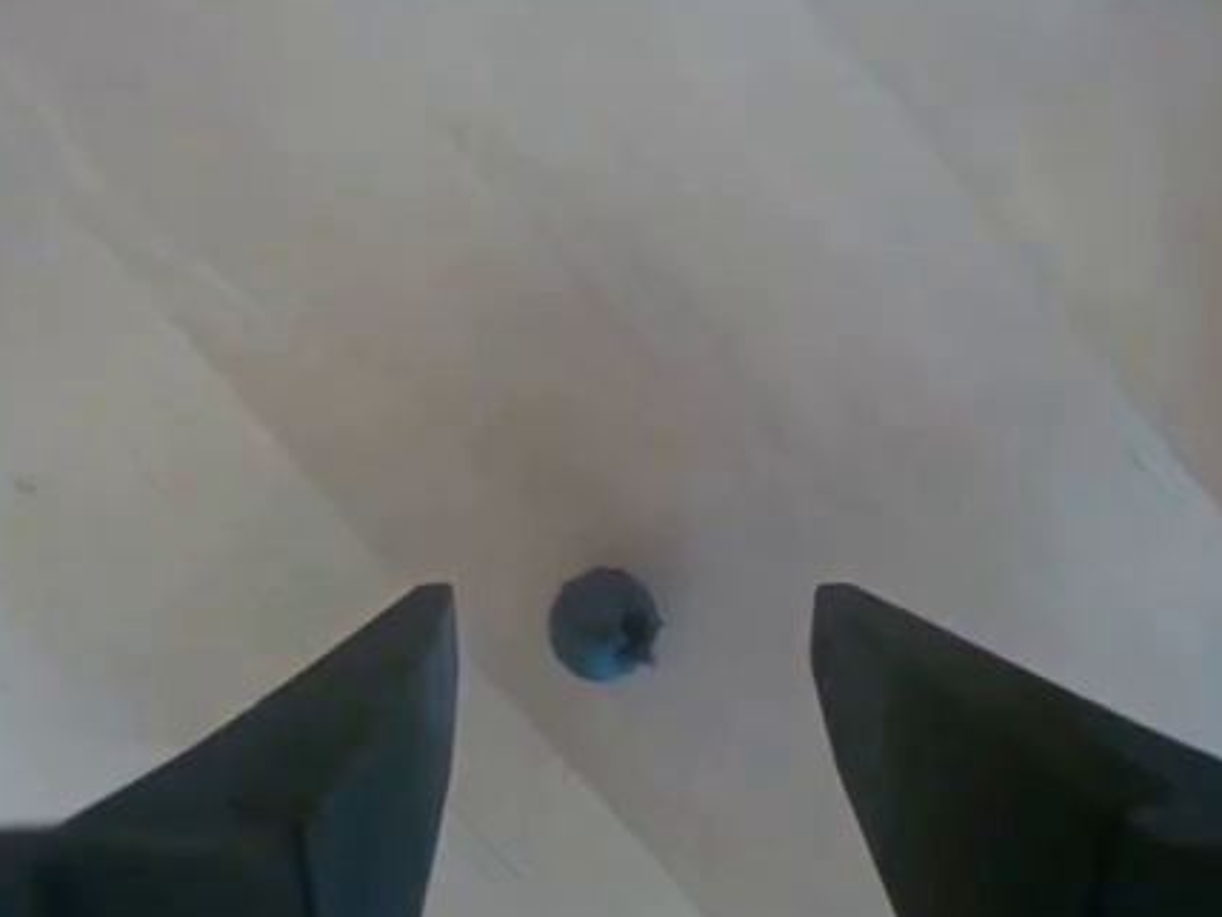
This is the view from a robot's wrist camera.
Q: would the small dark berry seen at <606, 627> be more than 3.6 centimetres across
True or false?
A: false
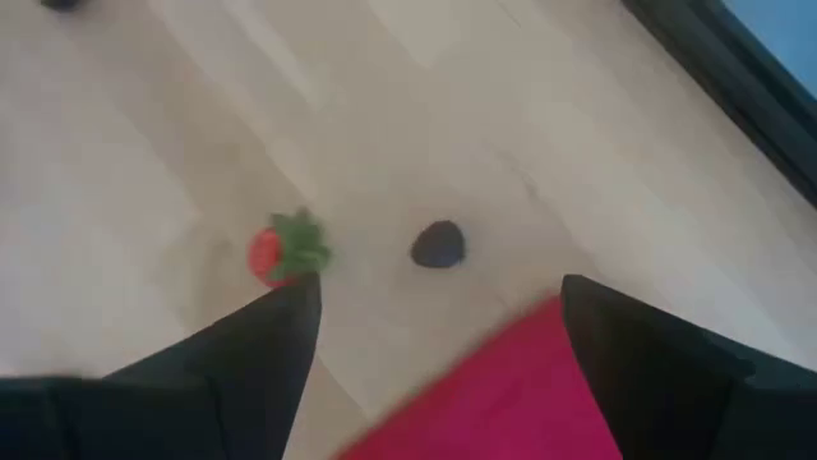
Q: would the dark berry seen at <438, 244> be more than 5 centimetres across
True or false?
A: false
